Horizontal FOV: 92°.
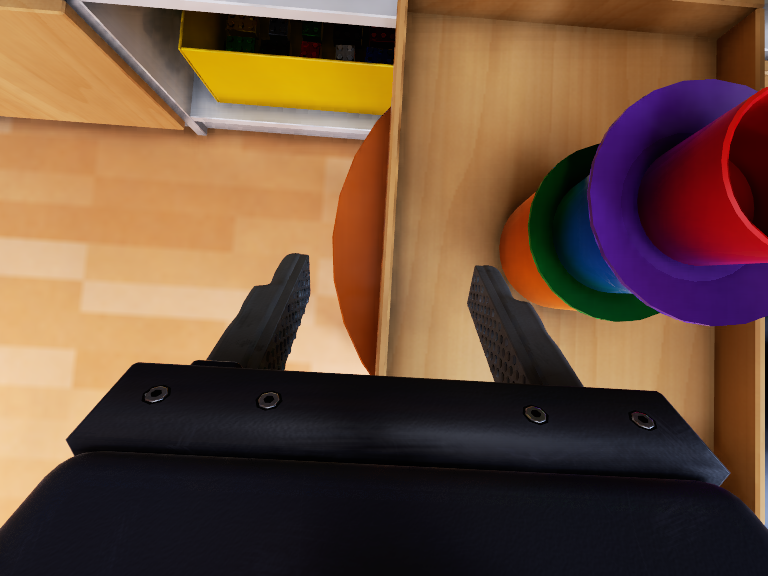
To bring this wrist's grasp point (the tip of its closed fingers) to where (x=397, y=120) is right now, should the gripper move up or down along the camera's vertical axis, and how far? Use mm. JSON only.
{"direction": "up", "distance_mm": 100}

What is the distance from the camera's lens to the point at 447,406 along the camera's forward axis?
0.07 m

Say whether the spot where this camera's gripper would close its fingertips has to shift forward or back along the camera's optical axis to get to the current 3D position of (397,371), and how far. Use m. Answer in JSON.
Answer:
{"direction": "forward", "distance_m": 0.086}

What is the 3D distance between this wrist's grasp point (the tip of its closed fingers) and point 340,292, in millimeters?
99

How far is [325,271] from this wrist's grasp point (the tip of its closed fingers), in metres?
0.53

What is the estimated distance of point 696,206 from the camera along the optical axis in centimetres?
11.8

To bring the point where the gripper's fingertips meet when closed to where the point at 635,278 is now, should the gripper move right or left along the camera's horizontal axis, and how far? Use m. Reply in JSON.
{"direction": "right", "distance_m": 0.091}

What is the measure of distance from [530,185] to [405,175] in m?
0.09

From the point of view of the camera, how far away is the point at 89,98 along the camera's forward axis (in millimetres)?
548

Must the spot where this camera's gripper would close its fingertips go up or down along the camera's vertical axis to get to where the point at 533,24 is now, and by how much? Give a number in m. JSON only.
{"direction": "up", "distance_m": 0.185}

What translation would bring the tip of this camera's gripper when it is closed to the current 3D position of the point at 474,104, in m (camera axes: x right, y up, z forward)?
(0.061, 0.126, 0.098)

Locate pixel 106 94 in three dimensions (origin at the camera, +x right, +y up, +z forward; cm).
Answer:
(-39.9, 27.8, 53.4)

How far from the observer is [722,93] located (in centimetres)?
14.3

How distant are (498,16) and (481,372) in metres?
0.25

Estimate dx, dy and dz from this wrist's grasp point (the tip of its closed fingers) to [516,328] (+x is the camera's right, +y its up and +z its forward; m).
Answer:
(0.039, -0.017, -0.045)

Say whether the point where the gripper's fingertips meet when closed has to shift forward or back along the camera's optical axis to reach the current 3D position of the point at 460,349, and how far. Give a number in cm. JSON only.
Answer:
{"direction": "forward", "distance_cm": 8.8}

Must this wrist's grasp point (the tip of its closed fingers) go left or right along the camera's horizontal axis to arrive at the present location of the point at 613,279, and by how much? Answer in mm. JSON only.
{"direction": "right", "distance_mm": 100}

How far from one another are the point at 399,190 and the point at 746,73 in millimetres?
242

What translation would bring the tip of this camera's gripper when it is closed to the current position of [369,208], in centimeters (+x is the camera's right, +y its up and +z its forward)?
(-1.3, 5.2, 9.8)

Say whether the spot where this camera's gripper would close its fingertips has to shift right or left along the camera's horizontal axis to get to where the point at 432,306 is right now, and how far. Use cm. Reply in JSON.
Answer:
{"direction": "right", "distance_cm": 3.0}
